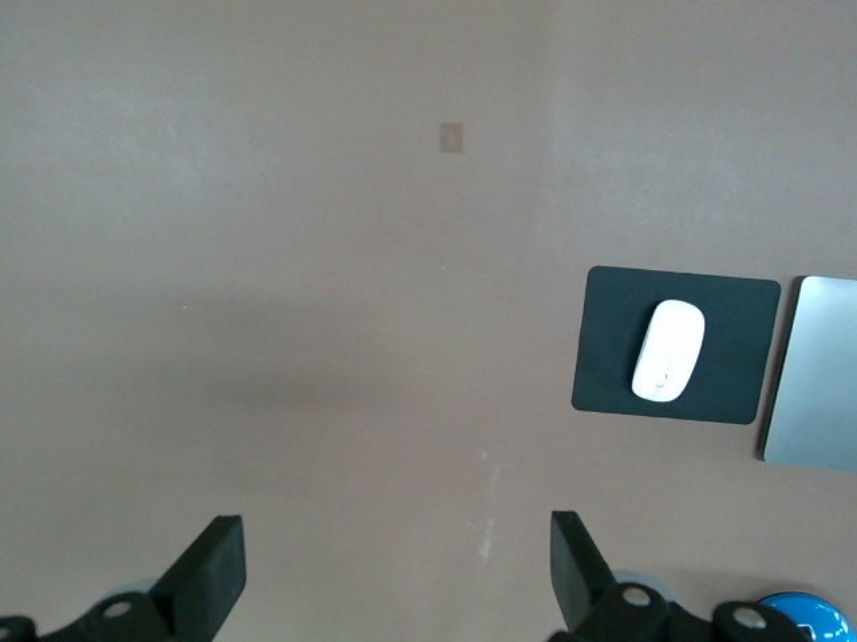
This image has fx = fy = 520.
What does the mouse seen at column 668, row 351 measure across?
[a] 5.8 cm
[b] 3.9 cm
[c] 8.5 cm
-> [a] 5.8 cm
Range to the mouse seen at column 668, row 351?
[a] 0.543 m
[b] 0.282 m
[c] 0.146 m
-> [a] 0.543 m
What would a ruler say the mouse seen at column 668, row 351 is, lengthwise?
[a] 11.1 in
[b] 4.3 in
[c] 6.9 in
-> [b] 4.3 in
